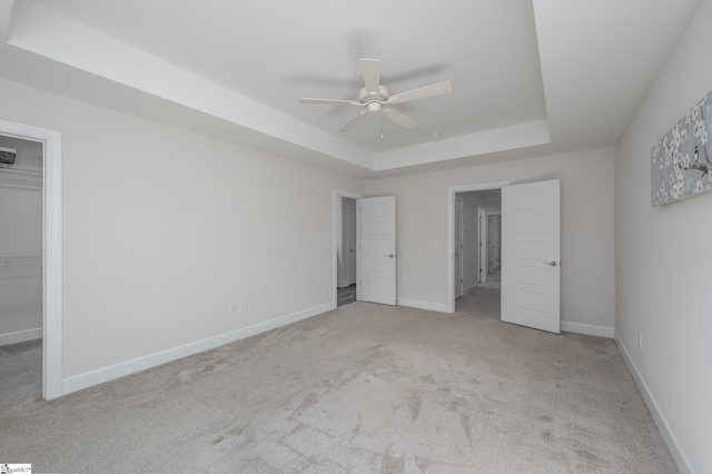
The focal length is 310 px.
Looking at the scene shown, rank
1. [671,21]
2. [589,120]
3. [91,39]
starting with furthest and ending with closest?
[589,120] > [91,39] > [671,21]

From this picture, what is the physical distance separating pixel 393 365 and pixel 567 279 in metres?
2.87

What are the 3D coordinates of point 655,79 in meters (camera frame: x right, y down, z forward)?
(2.16, -1.13, 2.20)

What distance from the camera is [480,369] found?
2.91 meters

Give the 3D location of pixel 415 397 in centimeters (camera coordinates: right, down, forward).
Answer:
(47, 127, 242)

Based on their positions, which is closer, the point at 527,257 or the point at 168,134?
the point at 168,134

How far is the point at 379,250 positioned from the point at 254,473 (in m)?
4.35

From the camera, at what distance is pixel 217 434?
2.00 meters

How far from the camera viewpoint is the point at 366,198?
5887 millimetres

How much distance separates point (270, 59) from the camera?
8.12ft

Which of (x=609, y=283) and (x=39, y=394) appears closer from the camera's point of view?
(x=39, y=394)

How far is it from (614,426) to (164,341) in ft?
12.6

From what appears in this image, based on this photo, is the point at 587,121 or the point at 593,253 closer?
the point at 587,121

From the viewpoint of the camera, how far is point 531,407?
227cm

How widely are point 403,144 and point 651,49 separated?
304 cm

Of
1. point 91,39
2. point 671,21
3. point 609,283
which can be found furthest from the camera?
point 609,283

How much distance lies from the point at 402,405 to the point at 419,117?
3007 millimetres

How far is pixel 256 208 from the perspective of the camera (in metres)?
4.00

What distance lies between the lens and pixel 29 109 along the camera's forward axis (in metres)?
2.34

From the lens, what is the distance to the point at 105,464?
173cm

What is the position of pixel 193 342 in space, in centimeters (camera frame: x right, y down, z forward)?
(-178, 115, 335)

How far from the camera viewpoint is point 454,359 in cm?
315

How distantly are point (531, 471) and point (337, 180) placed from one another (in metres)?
4.50
